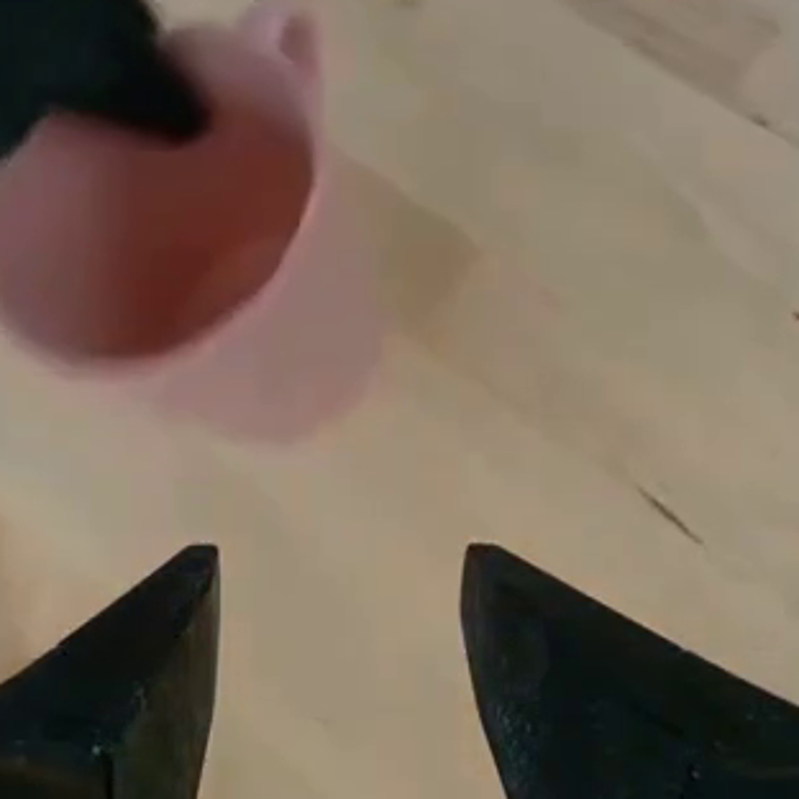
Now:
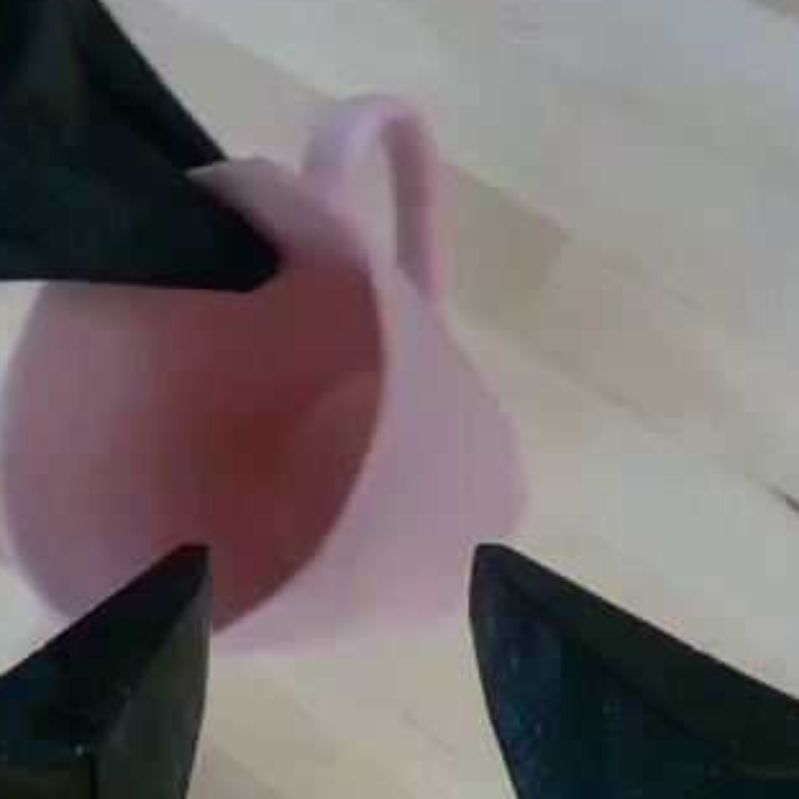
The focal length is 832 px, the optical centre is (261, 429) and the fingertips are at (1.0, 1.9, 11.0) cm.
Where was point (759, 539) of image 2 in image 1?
[627, 536]
